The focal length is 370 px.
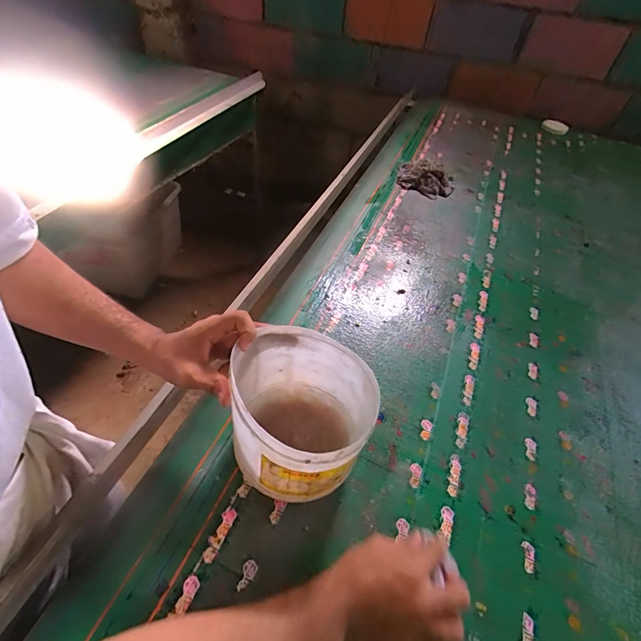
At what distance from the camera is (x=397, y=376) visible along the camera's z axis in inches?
24.27

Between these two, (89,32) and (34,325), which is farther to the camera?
(89,32)

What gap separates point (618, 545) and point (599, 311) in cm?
45.8

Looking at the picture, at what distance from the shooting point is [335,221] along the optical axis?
2.907ft

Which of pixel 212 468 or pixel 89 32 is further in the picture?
pixel 89 32

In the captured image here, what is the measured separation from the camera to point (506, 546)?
0.46 m

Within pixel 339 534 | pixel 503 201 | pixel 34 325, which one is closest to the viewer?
pixel 34 325

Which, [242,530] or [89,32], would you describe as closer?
[242,530]

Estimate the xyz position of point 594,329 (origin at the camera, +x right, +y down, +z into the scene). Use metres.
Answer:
(0.534, 0.018, 0.721)

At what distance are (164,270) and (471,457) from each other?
1.83m

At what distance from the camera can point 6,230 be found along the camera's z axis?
36.8 centimetres

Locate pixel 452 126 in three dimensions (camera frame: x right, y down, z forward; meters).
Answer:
(0.469, -0.689, 1.319)

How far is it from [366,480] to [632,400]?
0.48 meters

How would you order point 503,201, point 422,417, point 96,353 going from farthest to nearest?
point 96,353, point 503,201, point 422,417

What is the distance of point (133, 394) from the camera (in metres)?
1.50

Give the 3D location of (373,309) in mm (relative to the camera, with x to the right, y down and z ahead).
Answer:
(102, -22, 707)

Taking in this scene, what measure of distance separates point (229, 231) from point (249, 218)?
0.591ft

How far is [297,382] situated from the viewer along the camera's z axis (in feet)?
1.79

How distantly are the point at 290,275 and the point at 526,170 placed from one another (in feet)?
2.97

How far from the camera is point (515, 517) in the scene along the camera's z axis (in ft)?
1.59

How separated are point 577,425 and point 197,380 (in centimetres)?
57.4

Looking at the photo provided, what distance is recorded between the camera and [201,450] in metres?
0.54

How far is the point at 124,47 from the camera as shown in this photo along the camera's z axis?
1.87m
